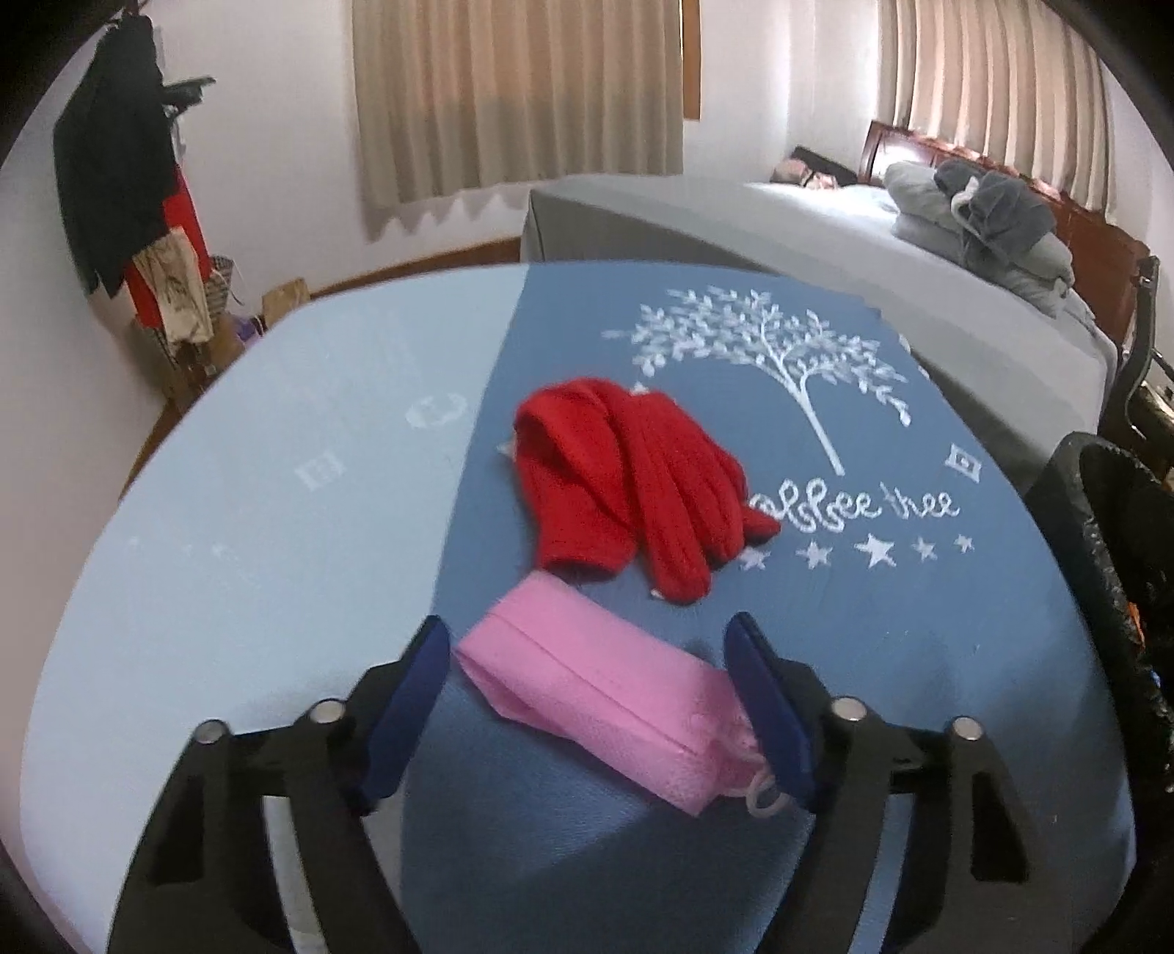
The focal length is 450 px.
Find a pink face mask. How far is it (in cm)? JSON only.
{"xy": [610, 705], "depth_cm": 10.3}
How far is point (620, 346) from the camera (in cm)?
26.3
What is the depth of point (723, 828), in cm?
9.0
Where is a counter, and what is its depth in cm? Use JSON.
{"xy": [221, 588], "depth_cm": 14.3}
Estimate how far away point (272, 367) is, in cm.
28.2
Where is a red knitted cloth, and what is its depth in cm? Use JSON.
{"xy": [632, 485], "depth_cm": 15.7}
